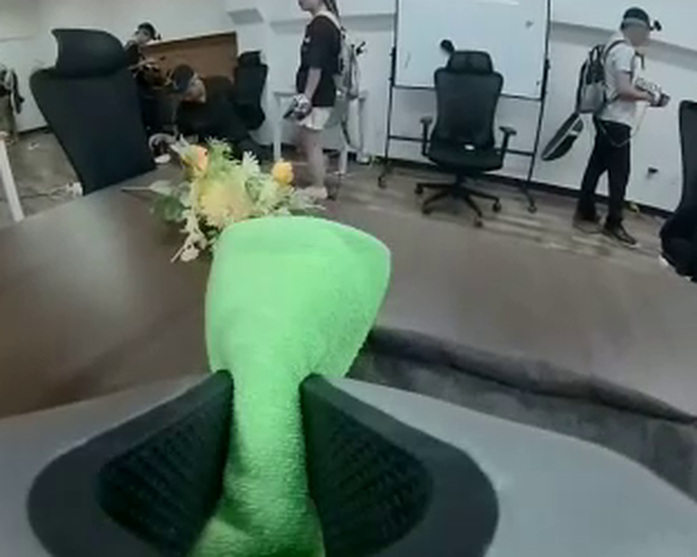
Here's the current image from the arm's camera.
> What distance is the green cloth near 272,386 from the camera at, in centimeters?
~10.1 cm.
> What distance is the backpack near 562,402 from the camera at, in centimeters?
~17.6 cm.
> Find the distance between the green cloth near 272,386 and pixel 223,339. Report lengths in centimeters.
~2.2 cm.
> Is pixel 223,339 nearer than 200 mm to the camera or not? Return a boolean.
True
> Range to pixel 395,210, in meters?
~2.377 m.
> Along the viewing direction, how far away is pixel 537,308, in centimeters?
~32.2 cm.
